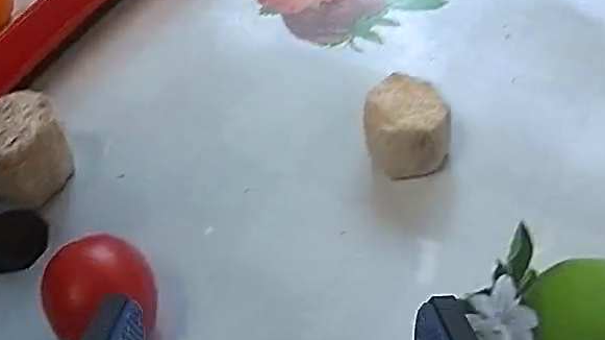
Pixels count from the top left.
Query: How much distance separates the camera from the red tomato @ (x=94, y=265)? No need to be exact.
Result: 15 centimetres.
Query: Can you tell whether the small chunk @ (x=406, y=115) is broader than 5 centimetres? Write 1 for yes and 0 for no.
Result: 0
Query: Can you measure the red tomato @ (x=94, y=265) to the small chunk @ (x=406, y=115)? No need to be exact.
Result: 9 centimetres.
